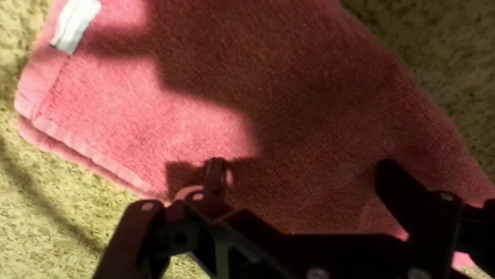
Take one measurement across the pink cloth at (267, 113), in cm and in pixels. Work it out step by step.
Real size ~ 21.1 cm
Endpoints: (15, 102), (452, 122)
Size in pixels = sqrt((452 - 15)**2 + (122 - 102)**2) = 437 px
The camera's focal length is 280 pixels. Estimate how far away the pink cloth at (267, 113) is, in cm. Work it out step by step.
Depth = focal length * real size / size in pixels = 280 * 21.1 / 437 = 13.5 cm
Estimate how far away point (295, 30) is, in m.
0.121
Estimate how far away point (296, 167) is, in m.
0.152
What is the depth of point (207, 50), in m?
0.127
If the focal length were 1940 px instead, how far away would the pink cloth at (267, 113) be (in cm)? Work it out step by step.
Depth = focal length * real size / size in pixels = 1940 * 21.1 / 437 = 93.7 cm
